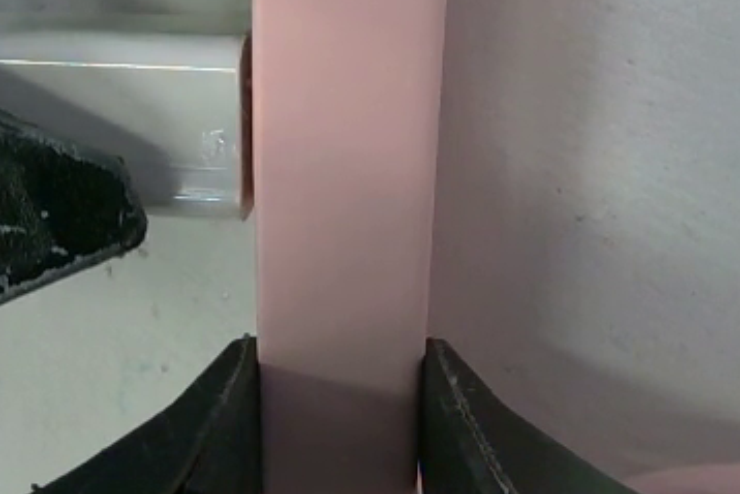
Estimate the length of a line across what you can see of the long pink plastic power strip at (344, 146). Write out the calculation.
Physical size ≈ 2.6 cm
Edges: (255, 146), (435, 146)
Apparent size = 435 − 255 = 180 px
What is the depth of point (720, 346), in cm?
13.5
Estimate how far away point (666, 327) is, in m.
0.140
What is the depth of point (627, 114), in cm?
13.4
